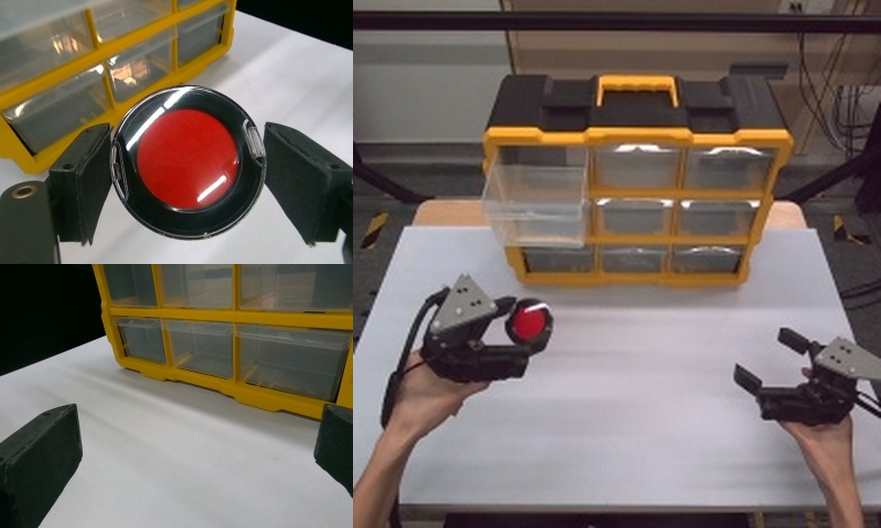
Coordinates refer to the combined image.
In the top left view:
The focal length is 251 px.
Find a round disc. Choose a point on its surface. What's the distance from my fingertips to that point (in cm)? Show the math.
Where the fingertips would meet: at (183, 140), depth ~ 11.2 cm
Round disc: at (188, 160), depth ~ 8.3 cm
Forward = object depth - fingertip depth = 8.3 - 11.2 = -2.9 cm
Right of the fingertips ~ -0.1 cm
Down from the fingertips ~ 0.5 cm
Straight-line distance = sqrt(forward**2 + right**2 + down**2) = sqrt((-2.9)**2 + (-0.1)**2 + 0.5**2) = 2.9 cm
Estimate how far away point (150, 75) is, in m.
0.374
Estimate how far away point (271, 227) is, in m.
0.261
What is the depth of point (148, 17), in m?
0.311
